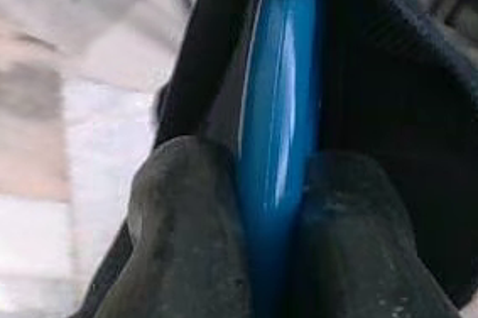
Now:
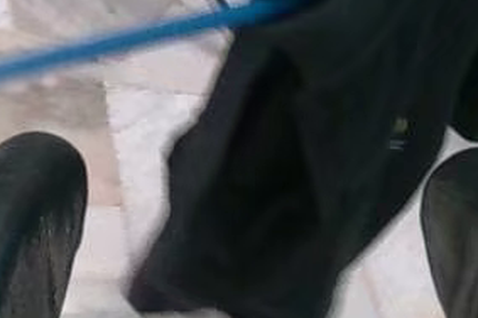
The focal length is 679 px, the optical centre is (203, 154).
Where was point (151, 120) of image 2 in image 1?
[106, 117]
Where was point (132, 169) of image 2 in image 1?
[82, 166]
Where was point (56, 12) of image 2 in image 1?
out of view
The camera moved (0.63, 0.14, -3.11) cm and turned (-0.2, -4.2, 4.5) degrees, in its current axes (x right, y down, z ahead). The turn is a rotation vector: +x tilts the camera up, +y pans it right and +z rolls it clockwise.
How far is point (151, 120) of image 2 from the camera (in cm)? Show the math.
In image 1: (106, 117)
Lens distortion: small
With the camera's turn undone = (106, 117) rotated by (0.2, 4.2, -4.5) degrees = (154, 121)
Shift in x = 154 − 151 = 3 px, too small to triangulate
Estimated depth ≈ 108.1 cm
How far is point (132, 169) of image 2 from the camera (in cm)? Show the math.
In image 1: (82, 166)
Lens distortion: small
With the camera's turn undone = (82, 166) rotated by (0.2, 4.2, -4.5) degrees = (134, 171)
Shift in x = 134 − 132 = 2 px, too small to triangulate
Estimated depth ≈ 102.6 cm
